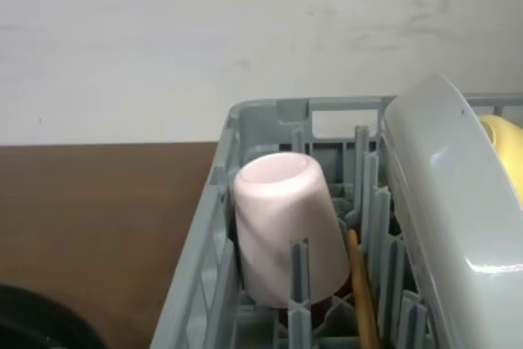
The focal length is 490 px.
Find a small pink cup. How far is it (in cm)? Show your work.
Position in the image: (281, 196)
Endpoints: (239, 238), (335, 219)
Size in the image = √((335 − 239)² + (238 − 219)²) = 98 px
Actual size ≈ 6.4 cm
Distance from the camera = focal length × actual size / size in the image = 490 × 6.4 / 98 = 32.0 cm
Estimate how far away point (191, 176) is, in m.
0.55
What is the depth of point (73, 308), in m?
0.36
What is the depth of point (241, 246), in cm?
32.2
